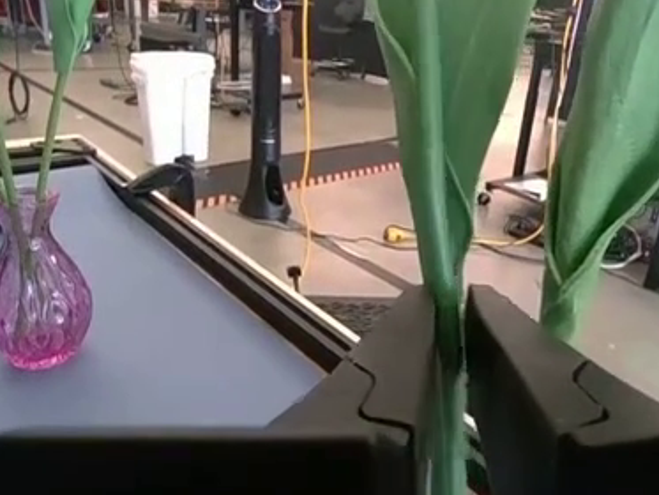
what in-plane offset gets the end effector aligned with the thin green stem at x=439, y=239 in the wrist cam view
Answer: Go 3 mm left and 15 mm up.
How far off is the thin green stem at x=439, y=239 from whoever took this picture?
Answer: I'd estimate 104 mm.
